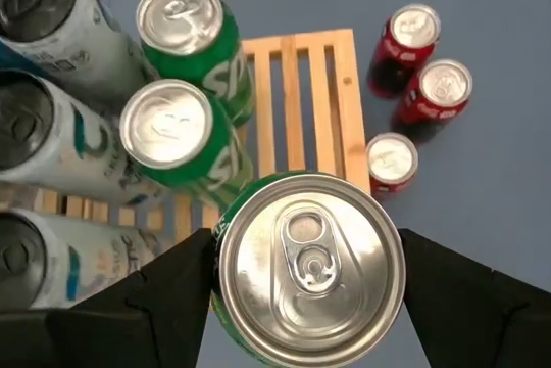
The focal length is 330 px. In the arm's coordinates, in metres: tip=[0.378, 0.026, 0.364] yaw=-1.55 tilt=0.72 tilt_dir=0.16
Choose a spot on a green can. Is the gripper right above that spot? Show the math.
Green can: at (309, 271)
Going straight down, the gripper lands at: (305, 245)
Error right in the image: about 0.002 m
Error up in the image: about -0.011 m
Image right, in the arm's axes = (cos(yaw), sin(yaw)) = (cos(-1.55), sin(-1.55)) = (0.021, -1.000)
Image up, in the arm's axes = (-sin(yaw), cos(yaw)) = (1.000, 0.021)
Move = error right * image right + error up * image up = 0.002 * (0.021, -1.000) + (-0.011) * (1.000, 0.021) = (-0.011, -0.002) m
Target = tip + move = (0.378, 0.026) + (-0.011, -0.002) = (0.367, 0.024) m
Length of the move = sqrt((-0.011)^2 + (-0.002)^2) = 0.011 m
Lined up (within 0.02 m)? 0.011 < 0.02, so yes
